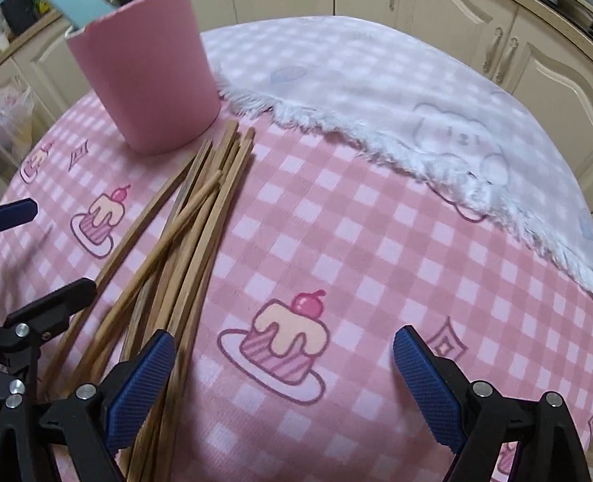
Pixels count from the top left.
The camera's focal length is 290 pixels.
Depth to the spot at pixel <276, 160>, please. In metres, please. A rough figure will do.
0.17 metres
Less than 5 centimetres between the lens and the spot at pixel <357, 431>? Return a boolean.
false
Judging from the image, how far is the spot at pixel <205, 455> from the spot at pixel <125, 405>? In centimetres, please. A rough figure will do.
7 centimetres
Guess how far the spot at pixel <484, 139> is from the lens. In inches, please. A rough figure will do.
7 inches
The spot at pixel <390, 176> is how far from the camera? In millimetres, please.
165 millimetres
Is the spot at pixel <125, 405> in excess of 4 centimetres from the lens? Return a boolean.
true
